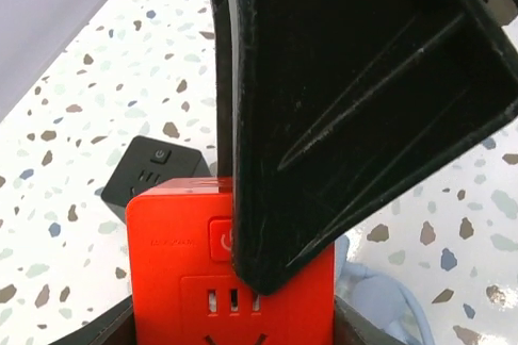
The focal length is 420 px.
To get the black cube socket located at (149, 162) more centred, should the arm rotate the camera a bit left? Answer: yes
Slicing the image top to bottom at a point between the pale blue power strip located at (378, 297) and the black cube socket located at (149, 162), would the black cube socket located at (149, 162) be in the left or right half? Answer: left
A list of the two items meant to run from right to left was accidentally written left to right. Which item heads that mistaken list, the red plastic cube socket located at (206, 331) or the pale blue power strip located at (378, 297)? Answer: the red plastic cube socket
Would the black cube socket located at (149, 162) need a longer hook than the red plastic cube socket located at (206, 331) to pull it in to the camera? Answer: yes
